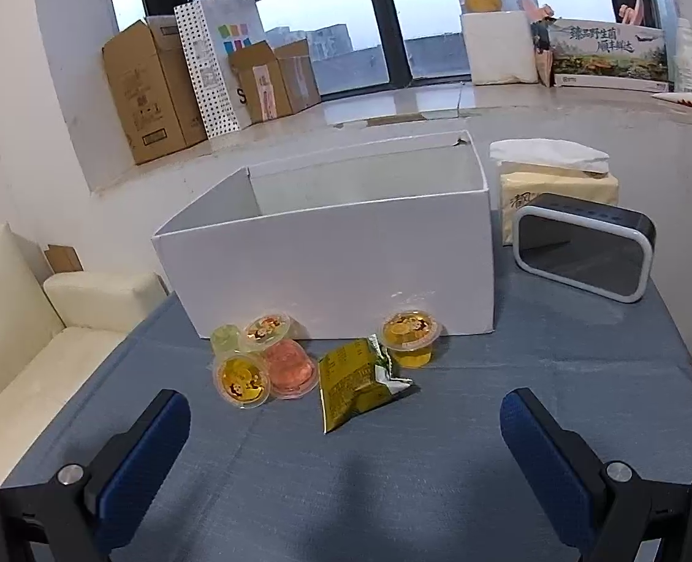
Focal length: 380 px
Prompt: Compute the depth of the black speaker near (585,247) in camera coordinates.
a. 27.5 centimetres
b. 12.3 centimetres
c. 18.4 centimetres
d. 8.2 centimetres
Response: a

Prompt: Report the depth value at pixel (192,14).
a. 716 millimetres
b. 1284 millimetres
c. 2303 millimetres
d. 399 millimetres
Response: a

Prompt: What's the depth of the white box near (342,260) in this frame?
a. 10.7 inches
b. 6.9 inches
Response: a

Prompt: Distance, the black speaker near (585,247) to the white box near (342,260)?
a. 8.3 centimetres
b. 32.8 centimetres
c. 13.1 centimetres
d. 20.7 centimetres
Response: d

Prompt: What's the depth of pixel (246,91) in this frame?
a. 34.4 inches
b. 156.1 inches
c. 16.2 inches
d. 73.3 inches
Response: a

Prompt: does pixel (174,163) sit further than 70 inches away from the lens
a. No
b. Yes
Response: a

